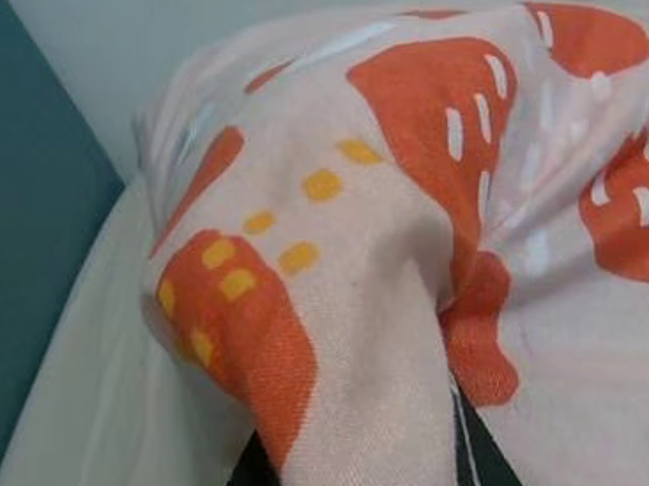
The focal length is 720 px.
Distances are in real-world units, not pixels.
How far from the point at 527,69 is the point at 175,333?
78 mm

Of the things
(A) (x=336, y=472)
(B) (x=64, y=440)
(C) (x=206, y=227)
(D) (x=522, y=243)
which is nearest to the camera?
(A) (x=336, y=472)

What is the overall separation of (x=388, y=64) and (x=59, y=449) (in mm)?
509

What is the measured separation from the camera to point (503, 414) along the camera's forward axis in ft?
0.345

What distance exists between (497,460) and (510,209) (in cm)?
5.4

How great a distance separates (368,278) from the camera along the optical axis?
3.03 inches

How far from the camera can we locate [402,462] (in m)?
0.068

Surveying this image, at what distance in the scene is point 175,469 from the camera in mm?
472

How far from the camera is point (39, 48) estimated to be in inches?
33.12

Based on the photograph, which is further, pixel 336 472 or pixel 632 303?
pixel 632 303

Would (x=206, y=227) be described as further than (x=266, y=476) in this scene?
Yes

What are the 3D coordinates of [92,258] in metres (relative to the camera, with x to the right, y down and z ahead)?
(-0.243, 0.017, 0.750)

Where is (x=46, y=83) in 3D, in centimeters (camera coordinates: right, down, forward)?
(-31.3, -17.9, 80.5)

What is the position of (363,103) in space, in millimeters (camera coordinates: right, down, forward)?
(5, -20, 103)

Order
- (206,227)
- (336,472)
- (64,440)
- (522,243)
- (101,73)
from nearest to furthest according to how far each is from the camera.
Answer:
(336,472) → (206,227) → (522,243) → (64,440) → (101,73)

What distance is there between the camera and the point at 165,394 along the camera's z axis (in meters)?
0.545

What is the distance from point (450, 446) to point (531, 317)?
5.3 cm

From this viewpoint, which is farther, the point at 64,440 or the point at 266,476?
the point at 64,440

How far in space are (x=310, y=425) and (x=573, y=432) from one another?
5.3cm

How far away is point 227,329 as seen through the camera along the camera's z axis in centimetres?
7.8

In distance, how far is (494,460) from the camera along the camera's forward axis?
0.076 metres

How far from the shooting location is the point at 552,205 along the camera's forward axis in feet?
0.404

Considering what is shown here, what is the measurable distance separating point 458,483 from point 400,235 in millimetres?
28
